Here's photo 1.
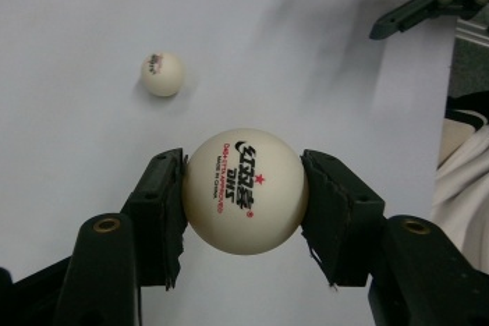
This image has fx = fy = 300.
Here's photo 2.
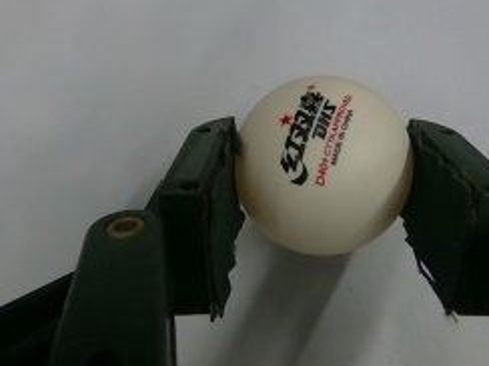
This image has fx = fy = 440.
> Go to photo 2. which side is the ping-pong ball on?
right
